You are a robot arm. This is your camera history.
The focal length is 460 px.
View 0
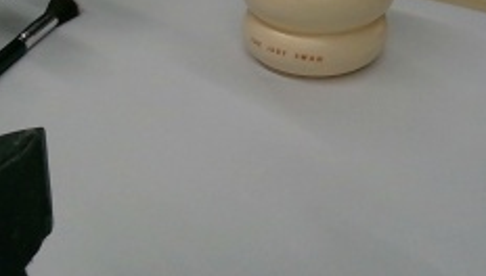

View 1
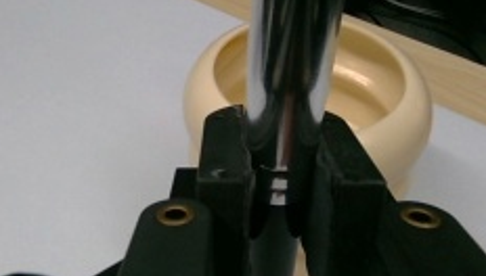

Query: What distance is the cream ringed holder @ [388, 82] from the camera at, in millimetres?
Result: 206
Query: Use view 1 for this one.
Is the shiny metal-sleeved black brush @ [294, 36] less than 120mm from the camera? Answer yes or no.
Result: yes
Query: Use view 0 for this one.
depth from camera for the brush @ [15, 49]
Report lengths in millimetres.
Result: 336
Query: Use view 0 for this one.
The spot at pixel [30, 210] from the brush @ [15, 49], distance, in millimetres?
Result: 302
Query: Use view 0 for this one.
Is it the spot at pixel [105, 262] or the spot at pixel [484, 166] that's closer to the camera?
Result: spot at pixel [105, 262]
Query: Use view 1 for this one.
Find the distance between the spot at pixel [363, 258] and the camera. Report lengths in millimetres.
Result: 73
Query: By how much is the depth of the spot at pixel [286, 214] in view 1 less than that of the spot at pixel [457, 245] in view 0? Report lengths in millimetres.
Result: 120
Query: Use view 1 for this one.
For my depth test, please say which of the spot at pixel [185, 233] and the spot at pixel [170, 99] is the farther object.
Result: spot at pixel [170, 99]
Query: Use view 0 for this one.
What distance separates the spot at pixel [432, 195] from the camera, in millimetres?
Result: 225
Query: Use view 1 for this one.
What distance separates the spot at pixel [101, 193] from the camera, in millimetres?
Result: 264
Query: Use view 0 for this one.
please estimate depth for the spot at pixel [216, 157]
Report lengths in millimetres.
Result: 249
